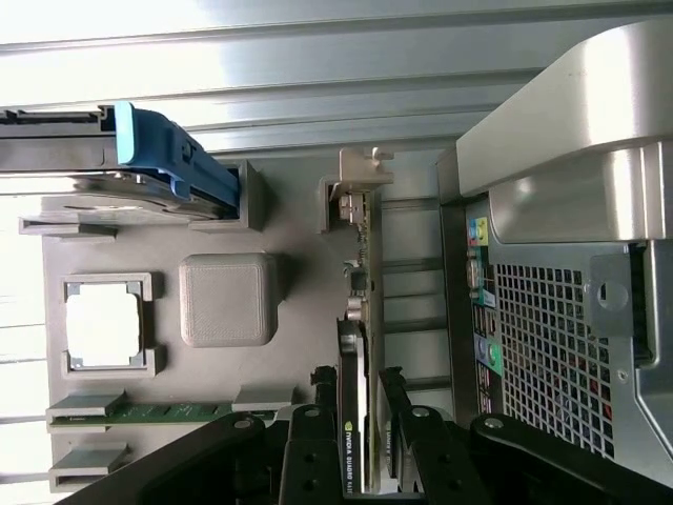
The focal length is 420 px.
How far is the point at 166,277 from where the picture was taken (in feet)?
0.874

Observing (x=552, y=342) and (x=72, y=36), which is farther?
(x=72, y=36)

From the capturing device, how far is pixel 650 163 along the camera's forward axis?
0.109 metres

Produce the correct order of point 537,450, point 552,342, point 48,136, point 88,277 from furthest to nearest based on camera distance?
point 88,277, point 552,342, point 48,136, point 537,450

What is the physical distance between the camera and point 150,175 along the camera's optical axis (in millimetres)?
127

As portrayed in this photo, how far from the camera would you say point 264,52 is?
0.886ft

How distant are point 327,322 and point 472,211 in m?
0.113

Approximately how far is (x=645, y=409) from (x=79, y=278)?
11.16 inches

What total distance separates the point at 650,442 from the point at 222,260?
13.6 cm

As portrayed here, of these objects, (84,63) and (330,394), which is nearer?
(330,394)

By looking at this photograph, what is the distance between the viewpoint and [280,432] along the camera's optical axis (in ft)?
0.342

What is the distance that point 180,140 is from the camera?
135 millimetres

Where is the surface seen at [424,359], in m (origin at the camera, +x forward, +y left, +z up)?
(0.274, -0.059, -0.067)

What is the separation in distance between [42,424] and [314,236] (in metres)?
0.223

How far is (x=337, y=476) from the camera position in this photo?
0.255 ft

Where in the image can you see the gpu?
(358, 305)

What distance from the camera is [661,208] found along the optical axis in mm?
109

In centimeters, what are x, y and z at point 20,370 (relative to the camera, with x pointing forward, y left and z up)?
(27.4, 21.1, -7.6)
